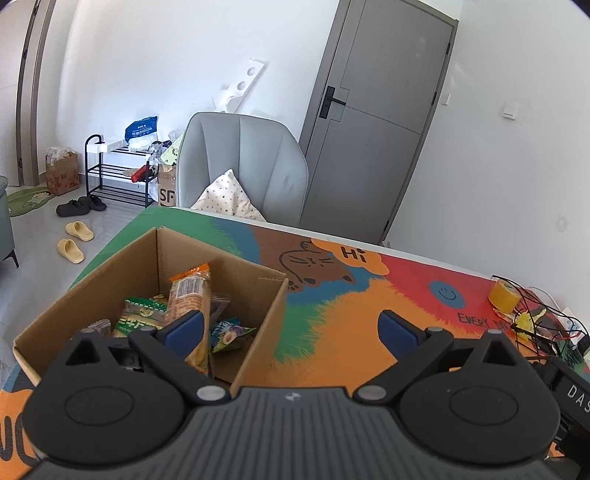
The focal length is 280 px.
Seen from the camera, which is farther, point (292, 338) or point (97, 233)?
point (97, 233)

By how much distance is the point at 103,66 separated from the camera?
55.71 inches

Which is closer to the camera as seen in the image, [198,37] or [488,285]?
[488,285]

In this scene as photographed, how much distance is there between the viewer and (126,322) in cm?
20.7

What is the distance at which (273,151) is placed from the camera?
3.015 ft

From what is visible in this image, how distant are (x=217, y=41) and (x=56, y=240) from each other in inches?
65.84

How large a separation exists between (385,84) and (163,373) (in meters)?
1.990

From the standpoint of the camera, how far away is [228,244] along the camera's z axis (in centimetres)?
46.1

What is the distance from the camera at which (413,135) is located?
1725 mm

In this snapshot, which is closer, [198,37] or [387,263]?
[387,263]

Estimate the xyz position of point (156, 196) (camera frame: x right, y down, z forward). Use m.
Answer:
(-0.977, -0.367, 1.794)

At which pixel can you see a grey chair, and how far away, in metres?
[240,162], 0.894 metres

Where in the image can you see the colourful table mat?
(350, 325)

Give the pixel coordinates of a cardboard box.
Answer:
(122,269)

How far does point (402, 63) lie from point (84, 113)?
2.488 m

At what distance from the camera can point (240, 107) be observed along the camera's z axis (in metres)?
1.663

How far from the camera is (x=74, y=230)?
1345mm

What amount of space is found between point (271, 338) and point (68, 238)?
1.785 metres

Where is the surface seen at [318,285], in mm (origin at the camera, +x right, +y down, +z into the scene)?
(43, 59, 427)

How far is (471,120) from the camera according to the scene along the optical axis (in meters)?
1.199

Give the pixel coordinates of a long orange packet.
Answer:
(190, 295)
